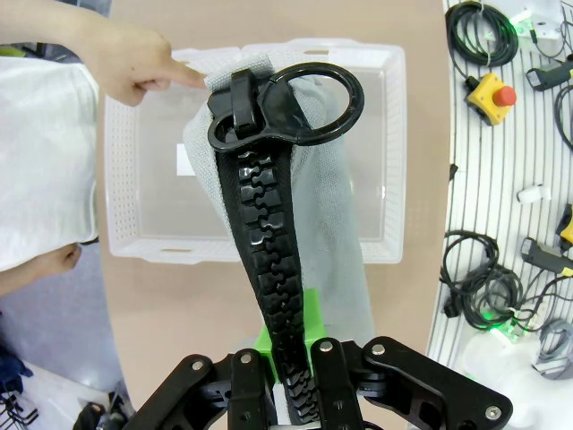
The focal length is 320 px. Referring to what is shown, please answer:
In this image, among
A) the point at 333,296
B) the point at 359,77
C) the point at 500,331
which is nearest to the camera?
the point at 333,296

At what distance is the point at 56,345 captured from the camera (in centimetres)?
163.8

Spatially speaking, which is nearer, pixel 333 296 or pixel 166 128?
pixel 333 296

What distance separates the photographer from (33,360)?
1721mm

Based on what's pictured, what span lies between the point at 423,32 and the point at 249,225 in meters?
0.484

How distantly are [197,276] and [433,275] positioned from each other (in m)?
0.385

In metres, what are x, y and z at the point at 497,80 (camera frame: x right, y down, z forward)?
(0.391, -0.262, 0.480)

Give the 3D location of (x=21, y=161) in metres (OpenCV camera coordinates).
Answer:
(-0.450, -0.099, 0.412)

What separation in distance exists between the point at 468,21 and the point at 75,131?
813 mm

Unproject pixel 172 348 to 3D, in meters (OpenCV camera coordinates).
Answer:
(-0.215, 0.237, 0.549)

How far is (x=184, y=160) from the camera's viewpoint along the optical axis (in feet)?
1.595

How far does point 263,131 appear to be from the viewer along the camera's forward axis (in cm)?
10.4

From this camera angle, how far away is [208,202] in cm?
49.3

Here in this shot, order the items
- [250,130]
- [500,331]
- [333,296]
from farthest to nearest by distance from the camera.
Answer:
[500,331] > [333,296] > [250,130]

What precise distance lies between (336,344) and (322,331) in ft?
0.037

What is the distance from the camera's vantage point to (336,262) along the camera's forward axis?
18.5 cm

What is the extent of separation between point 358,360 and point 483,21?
2.341 feet

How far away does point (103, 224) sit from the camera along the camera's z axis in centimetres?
51.7

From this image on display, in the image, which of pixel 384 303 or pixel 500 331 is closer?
pixel 384 303

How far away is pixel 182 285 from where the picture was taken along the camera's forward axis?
52.5 centimetres

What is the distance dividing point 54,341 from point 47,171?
6.004 ft

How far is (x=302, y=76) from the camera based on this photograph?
0.425 ft

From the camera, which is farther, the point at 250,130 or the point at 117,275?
the point at 117,275
